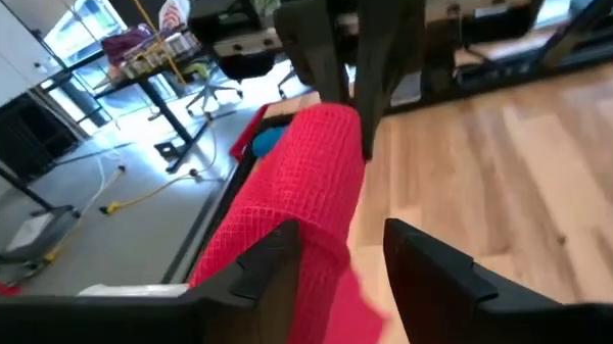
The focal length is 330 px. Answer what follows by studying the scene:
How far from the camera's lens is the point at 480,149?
0.457m

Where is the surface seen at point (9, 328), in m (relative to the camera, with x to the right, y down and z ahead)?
(-0.032, 0.017, 0.034)

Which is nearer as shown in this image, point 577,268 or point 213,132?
point 577,268

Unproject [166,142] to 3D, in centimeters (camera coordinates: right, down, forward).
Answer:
(-133.6, -28.0, 311.8)

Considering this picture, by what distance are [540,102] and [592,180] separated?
0.160 metres

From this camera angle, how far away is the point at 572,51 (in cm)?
49.5

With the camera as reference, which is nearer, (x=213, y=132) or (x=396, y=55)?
(x=396, y=55)

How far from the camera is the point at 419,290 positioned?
0.076 metres

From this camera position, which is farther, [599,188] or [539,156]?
[539,156]

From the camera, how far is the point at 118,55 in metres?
2.278

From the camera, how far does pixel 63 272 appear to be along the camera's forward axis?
2403mm

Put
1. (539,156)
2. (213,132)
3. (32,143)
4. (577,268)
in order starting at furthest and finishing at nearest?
1. (32,143)
2. (213,132)
3. (539,156)
4. (577,268)

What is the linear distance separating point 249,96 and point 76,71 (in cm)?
215.8

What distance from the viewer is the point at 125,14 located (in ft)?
10.034

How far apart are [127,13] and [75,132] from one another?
1.997m

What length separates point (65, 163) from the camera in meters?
4.326

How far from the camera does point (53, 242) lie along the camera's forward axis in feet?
9.264

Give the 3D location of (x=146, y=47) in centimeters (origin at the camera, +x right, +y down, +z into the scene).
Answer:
(-104.1, -81.0, 213.8)

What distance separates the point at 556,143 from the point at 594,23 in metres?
0.194

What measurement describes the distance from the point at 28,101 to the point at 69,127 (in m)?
0.488

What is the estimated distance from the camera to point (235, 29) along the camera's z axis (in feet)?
0.639

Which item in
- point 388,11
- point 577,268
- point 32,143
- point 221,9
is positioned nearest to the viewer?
point 388,11

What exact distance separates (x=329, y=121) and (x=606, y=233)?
340 mm
